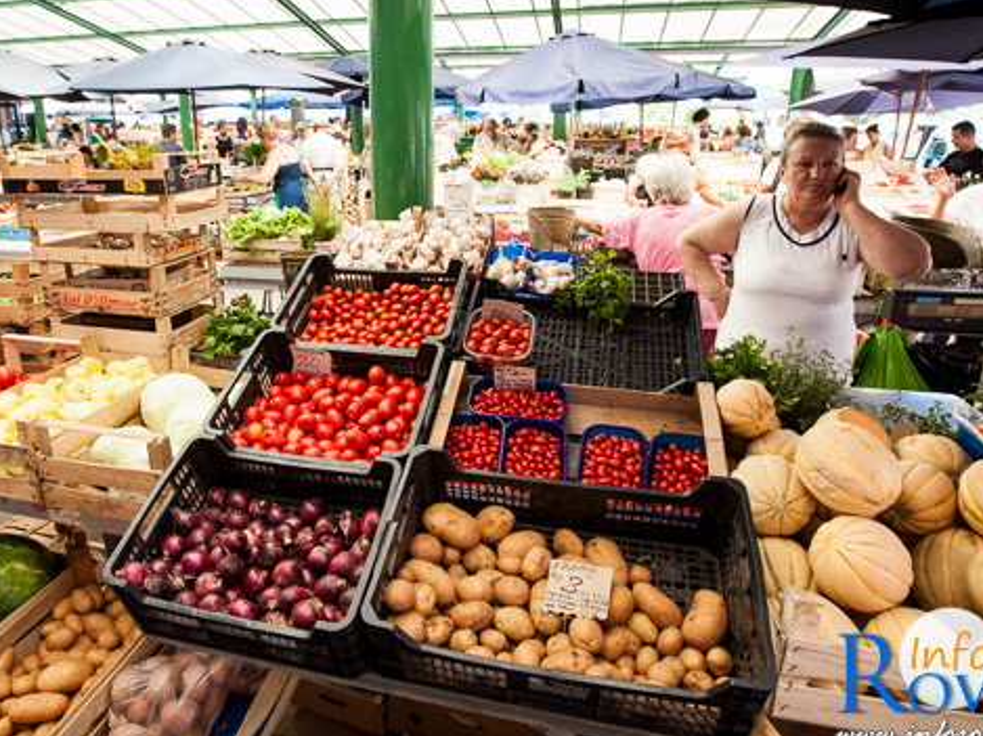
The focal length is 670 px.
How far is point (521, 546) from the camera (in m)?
1.888
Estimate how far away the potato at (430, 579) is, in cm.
178.5
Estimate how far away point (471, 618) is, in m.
1.714
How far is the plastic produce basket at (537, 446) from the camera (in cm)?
226.8
